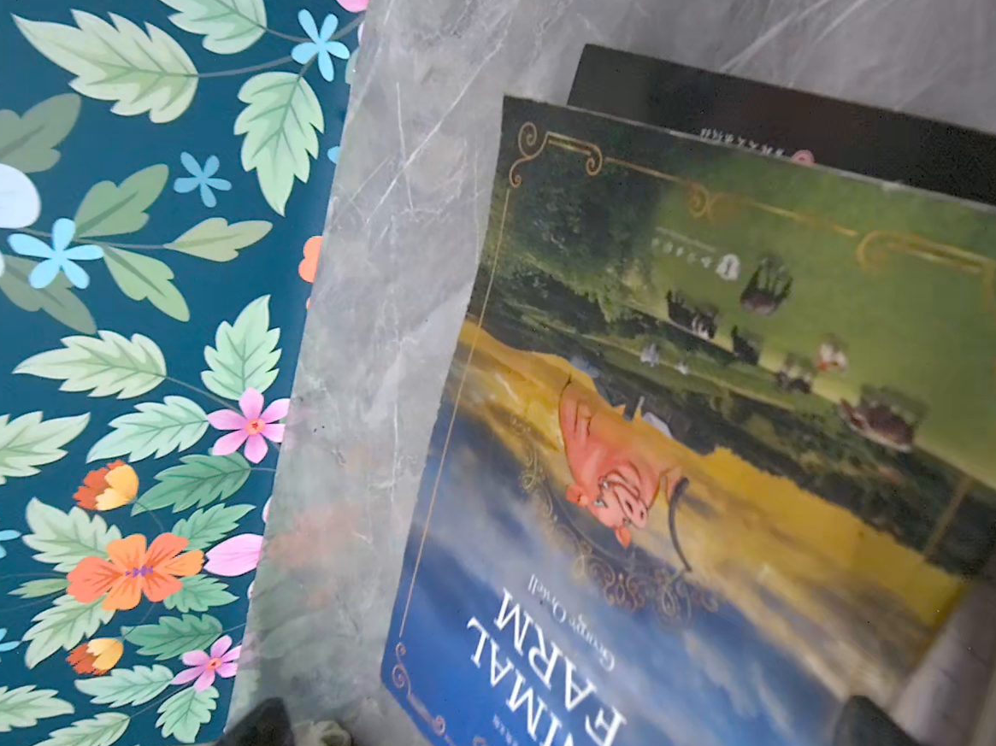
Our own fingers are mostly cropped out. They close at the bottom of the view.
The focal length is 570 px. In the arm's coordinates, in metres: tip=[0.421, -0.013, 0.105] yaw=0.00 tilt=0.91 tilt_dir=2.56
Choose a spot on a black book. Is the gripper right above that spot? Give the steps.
Black book: pixel (857, 133)
Where the gripper would land: (721, 638)
Error right in the image ≈ 0.019 m
Error up in the image ≈ 0.108 m
Image right, in the arm's axes = (cos(yaw), sin(yaw)) = (cos(0.00), sin(0.00)) = (1.000, 0.000)
Image up, in the arm's axes = (-sin(yaw), cos(yaw)) = (0.000, 1.000)
Move = error right * image right + error up * image up = 0.019 * (1.000, 0.000) + 0.108 * (0.000, 1.000) = (0.019, 0.108) m
Target = tip + move = (0.421, -0.013) + (0.019, 0.108) = (0.440, 0.095) m
Distance to move = sqrt(0.019^2 + 0.108^2) = 0.110 m
Lined up (within 0.02 m)? 0.110 >= 0.02, so no
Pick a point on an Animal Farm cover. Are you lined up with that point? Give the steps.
Animal Farm cover: pixel (724, 479)
Where the gripper would land: (721, 638)
Error right in the image ≈ 0.000 m
Error up in the image ≈ 0.034 m
Image right, in the arm's axes = (cos(yaw), sin(yaw)) = (cos(0.00), sin(0.00)) = (1.000, 0.000)
Image up, in the arm's axes = (-sin(yaw), cos(yaw)) = (0.000, 1.000)
Move = error right * image right + error up * image up = 0.000 * (1.000, 0.000) + 0.034 * (0.000, 1.000) = (0.000, 0.034) m
Target = tip + move = (0.421, -0.013) + (0.000, 0.034) = (0.421, 0.021) m
Distance to move = sqrt(0.000^2 + 0.034^2) = 0.034 m
Lined up (within 0.02 m)? 0.034 >= 0.02, so no
